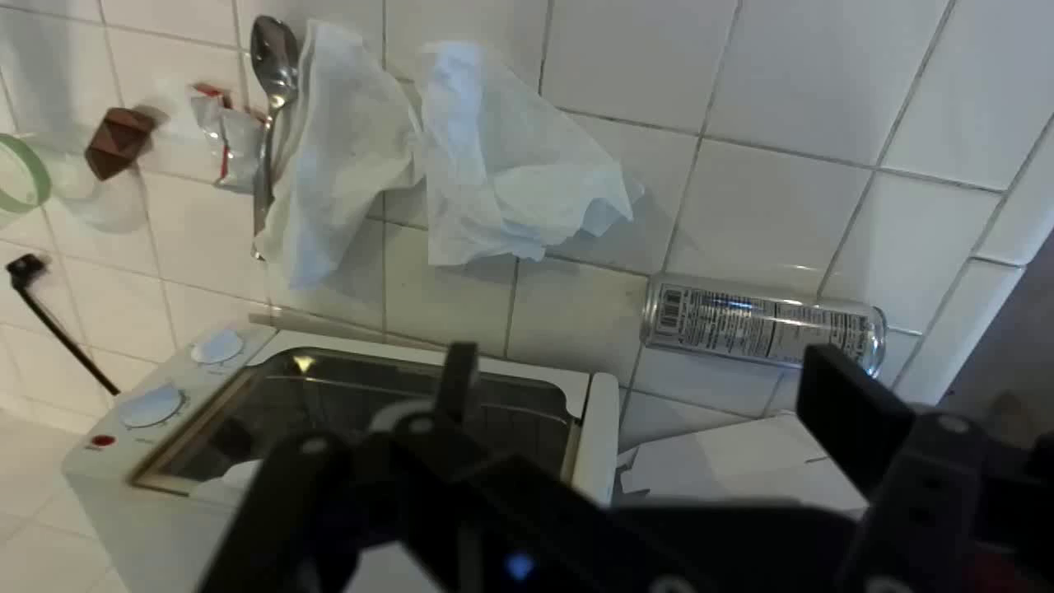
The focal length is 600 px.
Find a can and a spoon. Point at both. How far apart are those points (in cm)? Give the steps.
Can: at (761, 324), depth ~ 42.9 cm
Spoon: at (268, 123), depth ~ 46.0 cm
Gap in the image plane ~ 39.3 cm
Depth gap = 46.0 - 42.9 = 3.1 cm
Straight-line distance = sqrt(gap in the image plane**2 + depth gap**2) = sqrt(39.3**2 + 3.1**2) = 39.4 cm
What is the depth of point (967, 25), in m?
0.352
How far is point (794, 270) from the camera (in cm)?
45.0
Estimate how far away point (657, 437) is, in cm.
55.8
